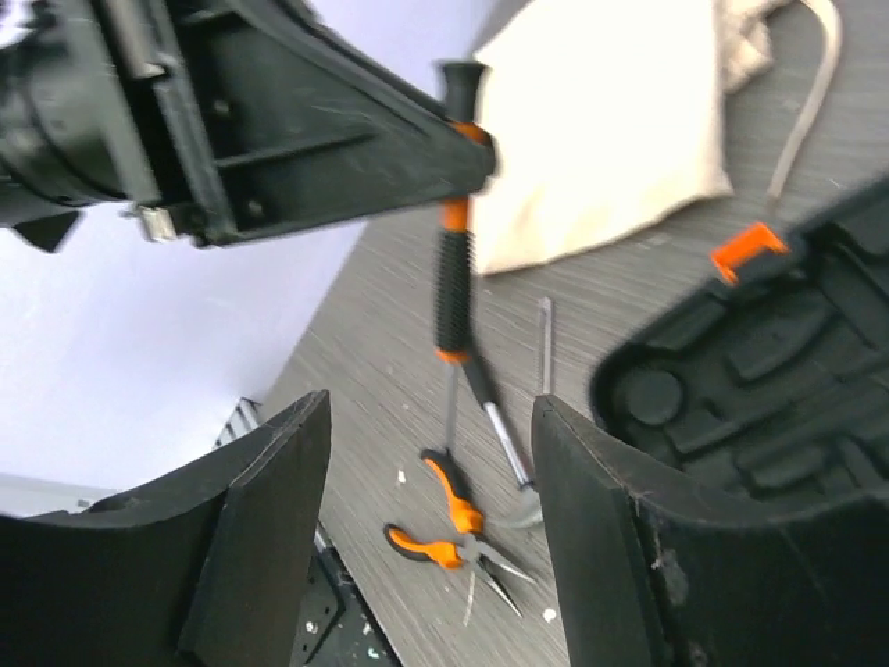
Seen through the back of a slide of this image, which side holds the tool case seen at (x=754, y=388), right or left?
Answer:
left
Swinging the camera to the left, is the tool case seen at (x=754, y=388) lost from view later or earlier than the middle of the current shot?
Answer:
earlier
